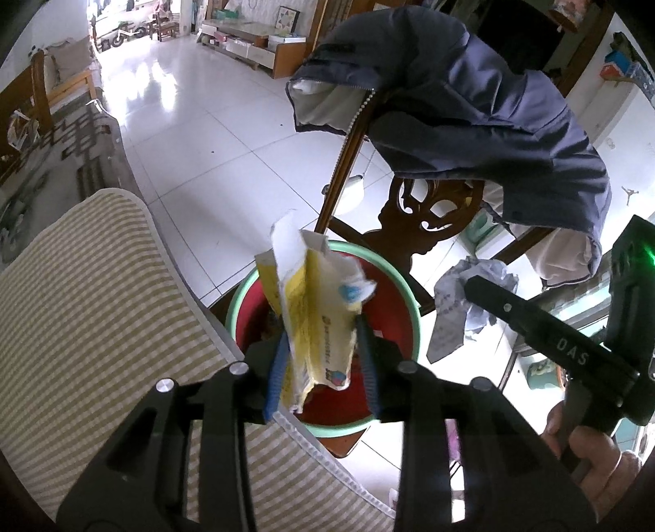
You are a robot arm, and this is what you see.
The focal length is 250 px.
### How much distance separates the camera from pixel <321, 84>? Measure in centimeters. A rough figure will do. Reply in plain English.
Pixel <321, 84> is at a depth of 39 centimeters.

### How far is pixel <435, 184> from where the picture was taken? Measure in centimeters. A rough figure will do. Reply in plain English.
The camera is separated from pixel <435, 184> by 40 centimeters.

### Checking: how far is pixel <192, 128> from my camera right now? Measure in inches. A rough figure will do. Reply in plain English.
The camera sees pixel <192, 128> at a depth of 53 inches.

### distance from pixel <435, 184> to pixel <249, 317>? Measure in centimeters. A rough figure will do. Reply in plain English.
In the real scene, pixel <435, 184> and pixel <249, 317> are separated by 37 centimeters, point to point.

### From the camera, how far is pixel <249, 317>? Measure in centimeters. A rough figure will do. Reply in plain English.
Measured from the camera, pixel <249, 317> is 34 centimeters away.

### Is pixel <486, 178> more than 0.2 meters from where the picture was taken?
yes

